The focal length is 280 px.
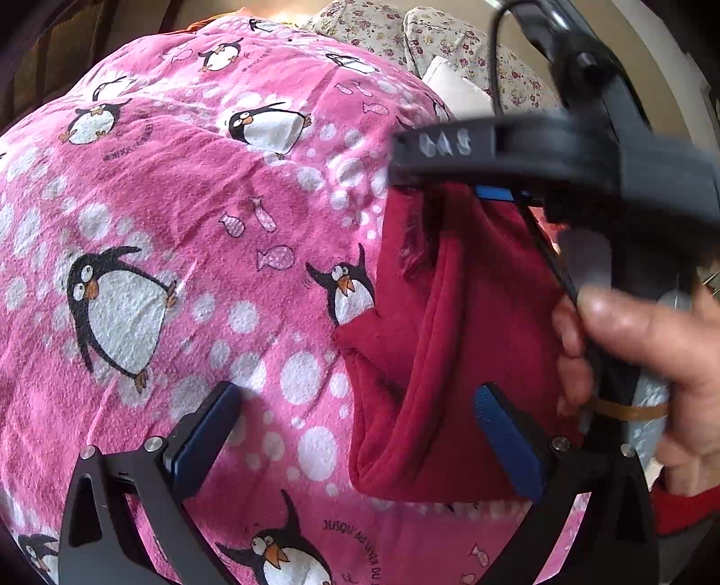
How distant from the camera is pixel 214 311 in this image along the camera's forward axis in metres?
0.104

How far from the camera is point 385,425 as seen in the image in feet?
0.381

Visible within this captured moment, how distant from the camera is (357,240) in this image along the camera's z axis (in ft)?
0.539

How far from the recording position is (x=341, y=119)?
0.154 meters

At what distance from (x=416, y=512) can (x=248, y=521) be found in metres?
0.085

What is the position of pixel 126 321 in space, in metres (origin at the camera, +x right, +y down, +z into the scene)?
(-0.089, 0.007, 0.079)

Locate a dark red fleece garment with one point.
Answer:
(455, 360)

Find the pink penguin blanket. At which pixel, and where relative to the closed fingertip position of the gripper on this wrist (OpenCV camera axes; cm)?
[180,234], offset (-7.8, -6.5, -2.9)

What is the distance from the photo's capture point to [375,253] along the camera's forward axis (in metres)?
0.167

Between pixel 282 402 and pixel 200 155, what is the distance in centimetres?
13.3

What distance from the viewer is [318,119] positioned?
150mm

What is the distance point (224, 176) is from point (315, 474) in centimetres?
15.0

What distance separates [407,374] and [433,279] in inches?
1.80

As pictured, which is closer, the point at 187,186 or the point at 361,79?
the point at 187,186

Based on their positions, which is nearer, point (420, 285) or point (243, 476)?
point (243, 476)

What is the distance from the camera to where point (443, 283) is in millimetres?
119

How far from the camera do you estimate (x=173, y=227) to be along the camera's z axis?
0.100m

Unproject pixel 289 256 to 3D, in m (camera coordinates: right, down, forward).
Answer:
(-0.034, -0.023, 0.134)

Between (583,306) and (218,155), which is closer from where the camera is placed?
(583,306)
